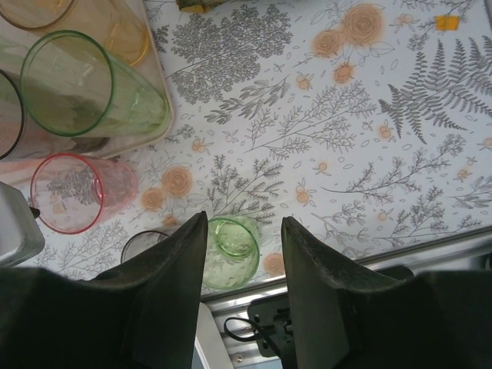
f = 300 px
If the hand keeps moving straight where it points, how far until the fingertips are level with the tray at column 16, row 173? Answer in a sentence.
In the pointing direction, the distance still to close between the jaws and the tray is 192 millimeters.
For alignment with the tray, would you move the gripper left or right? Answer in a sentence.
With respect to the fingers, the tray is located on the left.
